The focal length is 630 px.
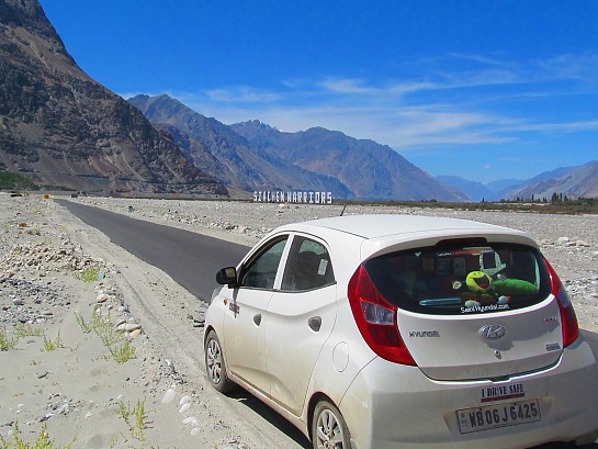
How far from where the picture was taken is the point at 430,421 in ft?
13.4

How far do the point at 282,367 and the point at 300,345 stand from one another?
1.16ft

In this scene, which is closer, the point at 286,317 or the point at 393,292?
the point at 393,292

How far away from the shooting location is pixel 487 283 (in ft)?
14.8

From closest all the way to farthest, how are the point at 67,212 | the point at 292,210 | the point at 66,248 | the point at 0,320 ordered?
the point at 0,320, the point at 66,248, the point at 67,212, the point at 292,210

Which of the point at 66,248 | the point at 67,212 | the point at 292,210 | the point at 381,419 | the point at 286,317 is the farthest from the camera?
the point at 292,210

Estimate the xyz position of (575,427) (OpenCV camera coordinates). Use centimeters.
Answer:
(187, 138, 451)

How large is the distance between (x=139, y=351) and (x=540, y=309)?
17.4ft

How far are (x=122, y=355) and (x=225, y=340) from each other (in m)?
2.22

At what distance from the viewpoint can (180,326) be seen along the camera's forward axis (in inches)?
383

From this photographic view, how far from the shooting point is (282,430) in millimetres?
5558

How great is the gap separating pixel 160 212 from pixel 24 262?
4390 centimetres

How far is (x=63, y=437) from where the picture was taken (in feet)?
18.1

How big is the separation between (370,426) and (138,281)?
36.4ft

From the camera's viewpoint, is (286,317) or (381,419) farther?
(286,317)

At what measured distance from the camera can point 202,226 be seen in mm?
37778

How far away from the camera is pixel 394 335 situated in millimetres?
4128

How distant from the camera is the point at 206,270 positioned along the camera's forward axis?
17.0m

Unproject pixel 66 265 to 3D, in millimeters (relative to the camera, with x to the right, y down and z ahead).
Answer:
(-5923, 1042, 15556)

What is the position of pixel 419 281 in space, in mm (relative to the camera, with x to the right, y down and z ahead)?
(810, 385, 4351)

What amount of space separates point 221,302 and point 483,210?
7110cm

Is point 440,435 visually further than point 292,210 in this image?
No

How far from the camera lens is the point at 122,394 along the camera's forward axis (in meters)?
6.58
